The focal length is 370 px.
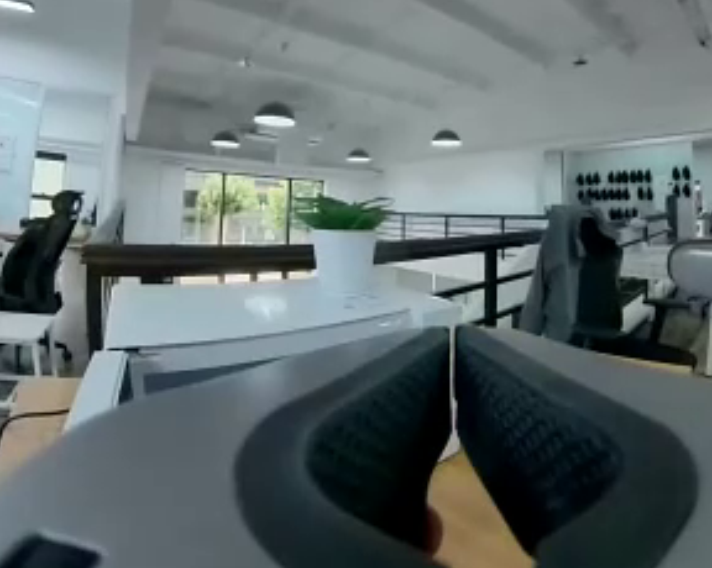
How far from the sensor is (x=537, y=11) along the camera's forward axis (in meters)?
3.751

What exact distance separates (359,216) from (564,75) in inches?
267.83

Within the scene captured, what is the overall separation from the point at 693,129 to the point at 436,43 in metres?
4.552

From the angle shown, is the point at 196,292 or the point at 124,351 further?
the point at 196,292

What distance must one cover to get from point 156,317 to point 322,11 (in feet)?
18.162

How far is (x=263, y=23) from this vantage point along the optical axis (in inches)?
180.07

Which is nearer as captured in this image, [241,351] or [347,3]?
[241,351]

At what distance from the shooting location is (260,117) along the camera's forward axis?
4.732 m

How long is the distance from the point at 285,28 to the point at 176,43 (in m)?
1.887

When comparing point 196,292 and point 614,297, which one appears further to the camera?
point 614,297

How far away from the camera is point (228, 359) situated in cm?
45.0

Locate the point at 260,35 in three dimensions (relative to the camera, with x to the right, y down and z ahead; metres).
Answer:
(-1.631, -3.562, 4.858)

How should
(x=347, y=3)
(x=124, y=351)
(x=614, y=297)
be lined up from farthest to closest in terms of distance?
(x=347, y=3)
(x=614, y=297)
(x=124, y=351)

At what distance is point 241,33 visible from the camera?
4935 mm

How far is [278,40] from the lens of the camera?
201.85 inches

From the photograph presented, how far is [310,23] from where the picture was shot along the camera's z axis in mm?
4600

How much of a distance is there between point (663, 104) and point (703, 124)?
28.82 inches

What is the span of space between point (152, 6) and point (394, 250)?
1.970 meters

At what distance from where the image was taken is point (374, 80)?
657.6cm

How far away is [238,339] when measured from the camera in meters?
0.450

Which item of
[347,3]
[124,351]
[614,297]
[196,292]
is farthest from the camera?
[347,3]

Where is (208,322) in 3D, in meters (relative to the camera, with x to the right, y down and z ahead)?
(-0.181, 0.052, 0.490)

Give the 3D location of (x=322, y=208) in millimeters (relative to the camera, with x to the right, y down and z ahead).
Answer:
(-58, -122, 628)
